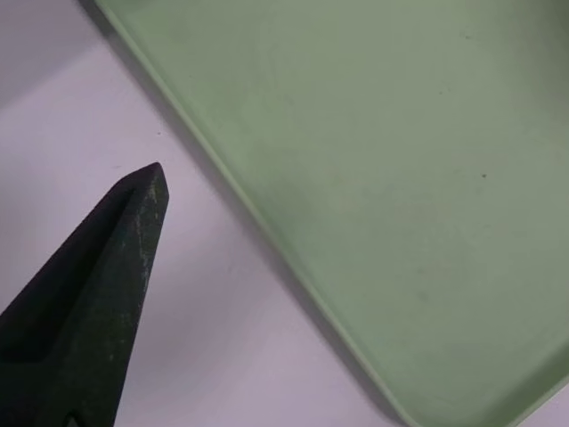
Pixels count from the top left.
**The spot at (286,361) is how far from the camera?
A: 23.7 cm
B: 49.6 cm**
A

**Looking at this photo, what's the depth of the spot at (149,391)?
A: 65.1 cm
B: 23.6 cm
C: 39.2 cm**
B

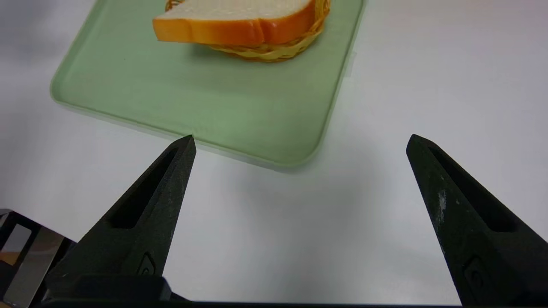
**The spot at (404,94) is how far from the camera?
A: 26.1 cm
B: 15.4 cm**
A

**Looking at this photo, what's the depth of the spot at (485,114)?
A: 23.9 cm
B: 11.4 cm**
A

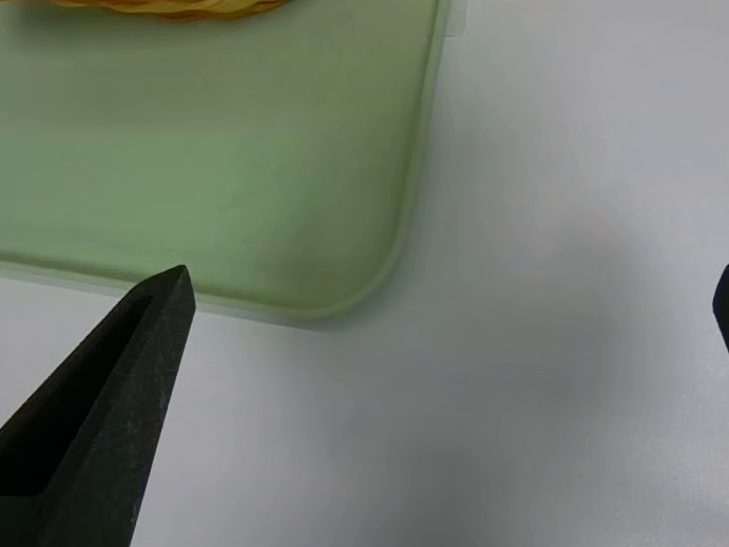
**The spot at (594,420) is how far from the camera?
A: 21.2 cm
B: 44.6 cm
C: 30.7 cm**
A

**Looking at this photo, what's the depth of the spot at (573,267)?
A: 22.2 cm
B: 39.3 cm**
A

